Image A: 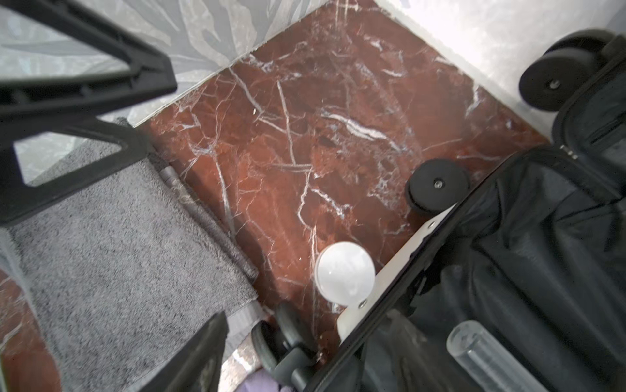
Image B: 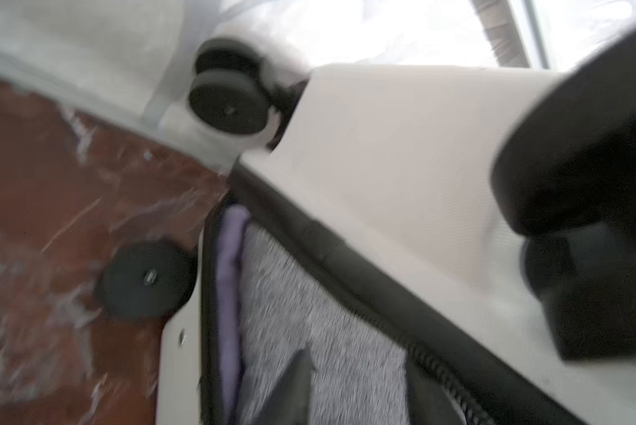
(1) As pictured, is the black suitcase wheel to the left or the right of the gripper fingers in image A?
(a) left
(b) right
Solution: (b)
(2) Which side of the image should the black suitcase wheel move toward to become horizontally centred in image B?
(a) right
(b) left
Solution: (a)
